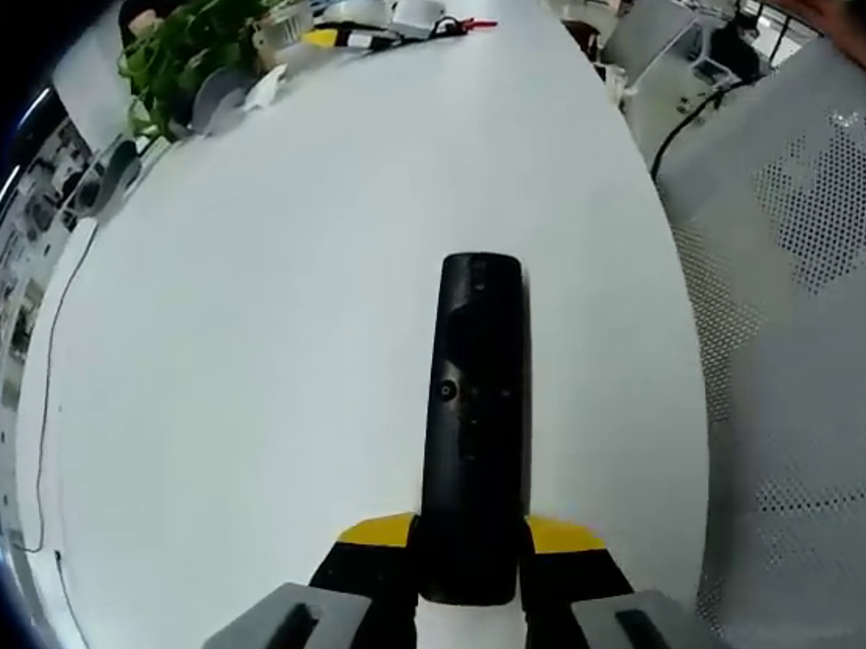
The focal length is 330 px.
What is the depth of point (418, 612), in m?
0.109
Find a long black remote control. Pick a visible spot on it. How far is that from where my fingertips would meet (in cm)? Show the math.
Where the fingertips would meet: at (466, 479), depth ≈ 12.4 cm
Long black remote control: at (467, 529), depth ≈ 10.0 cm
Ahead = object depth - fingertip depth = 10.0 - 12.4 = -2.4 cm
Right of the fingertips ≈ 0.1 cm
Down from the fingertips ≈ 0.9 cm
Straight-line distance = sqrt(ahead^2 + right^2 + down^2) = sqrt((-2.4)^2 + 0.1^2 + 0.9^2) = 2.6 cm
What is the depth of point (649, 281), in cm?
16.2
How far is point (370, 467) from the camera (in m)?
0.132
